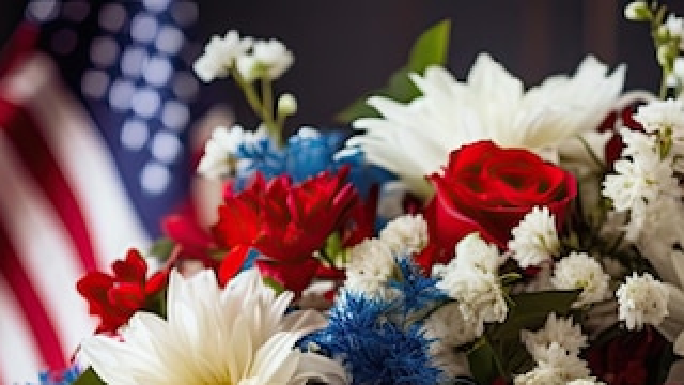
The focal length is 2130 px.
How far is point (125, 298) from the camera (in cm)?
92.6
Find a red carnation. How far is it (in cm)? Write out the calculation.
Pixel: (120, 289)
Opposite edges: (90, 309), (161, 270)
Apparent span = √((161 - 90)² + (309 - 270)²) = 81 px
Actual span ≈ 3.5 cm
Depth = focal length · actual span / apparent span = 2130 · 3.5 / 81 = 92.0 cm
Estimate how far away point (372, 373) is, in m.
0.893
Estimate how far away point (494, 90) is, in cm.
98.2
